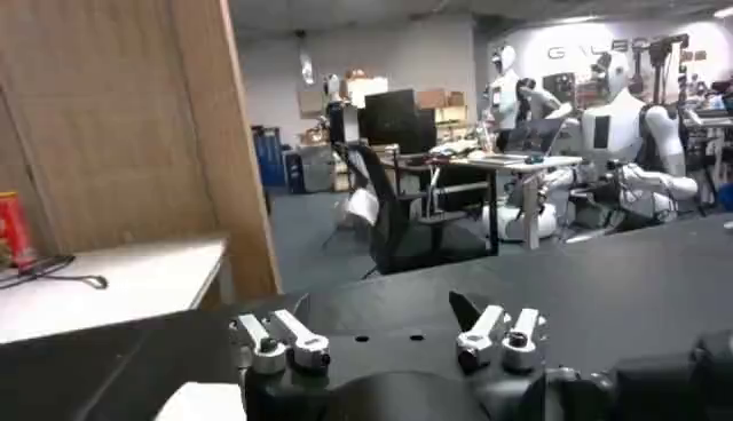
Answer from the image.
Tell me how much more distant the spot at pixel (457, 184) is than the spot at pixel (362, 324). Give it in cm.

by 356.4cm

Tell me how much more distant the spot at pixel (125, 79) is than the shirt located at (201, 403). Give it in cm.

by 82.2cm

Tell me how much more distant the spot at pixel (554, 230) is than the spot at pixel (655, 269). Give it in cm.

by 240.2cm

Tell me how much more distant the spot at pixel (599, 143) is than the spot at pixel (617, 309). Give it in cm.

by 147.6cm

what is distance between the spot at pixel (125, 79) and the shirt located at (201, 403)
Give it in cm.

Around 119.5cm, point to point.

